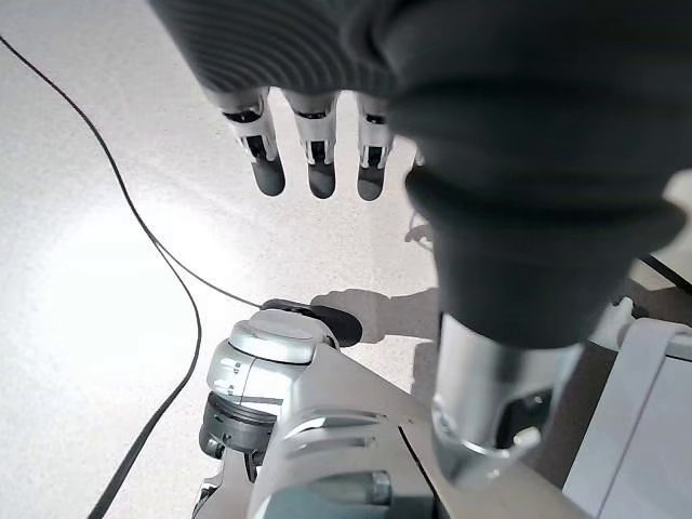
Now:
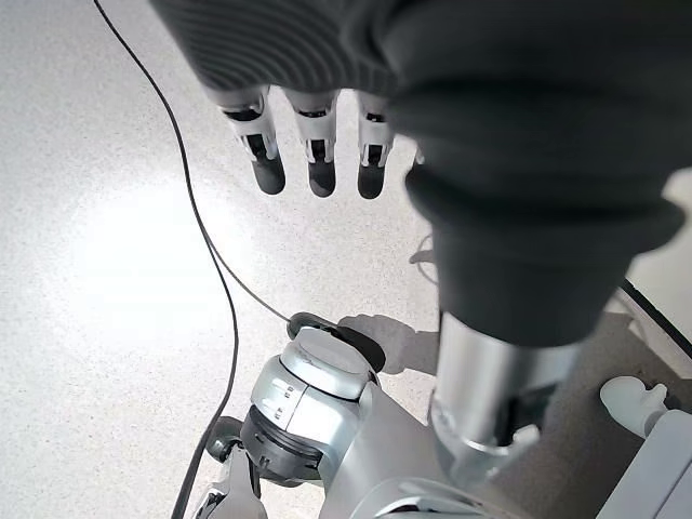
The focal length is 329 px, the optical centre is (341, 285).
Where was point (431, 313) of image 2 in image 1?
[399, 276]
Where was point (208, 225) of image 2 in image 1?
[156, 232]
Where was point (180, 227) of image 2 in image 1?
[127, 240]
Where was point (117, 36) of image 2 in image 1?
[19, 56]
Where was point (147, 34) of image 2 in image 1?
[50, 47]
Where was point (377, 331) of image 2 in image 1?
[350, 304]
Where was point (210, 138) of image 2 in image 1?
[138, 143]
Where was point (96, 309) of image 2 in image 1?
[61, 340]
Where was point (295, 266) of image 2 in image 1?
[255, 256]
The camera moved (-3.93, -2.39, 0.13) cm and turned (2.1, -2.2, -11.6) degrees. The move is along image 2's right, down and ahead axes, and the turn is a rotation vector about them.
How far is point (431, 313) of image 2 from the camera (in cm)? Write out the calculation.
In image 1: (399, 276)
Lens distortion: small
With the camera's turn undone = (399, 276) rotated by (-2.1, 2.2, 11.6) degrees = (411, 301)
Disparity in x = 411 - 431 = -20 px
Pixels from centre = 411 - 341 = 70 px
Depth = (focal length * move right - pixels from centre * move ahead) / disparity = (329 * (-3.93) - 70 * 0.13) / (-20) = (-1292.97 - 9.1) / (-20) = -1302.07 / (-20) = 65.1 cm
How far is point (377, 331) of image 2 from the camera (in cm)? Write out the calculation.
In image 1: (350, 304)
Lens distortion: small
With the camera's turn undone = (350, 304) rotated by (-2.1, 2.2, 11.6) degrees = (357, 319)
Disparity in x = 357 - 377 = -20 px
Pixels from centre = 357 - 341 = 16 px
Depth = (focal length * move right - pixels from centre * move ahead) / disparity = (329 * (-3.93) - 16 * 0.13) / (-20) = (-1292.97 - 2.08) / (-20) = -1295.05 / (-20) = 64.8 cm
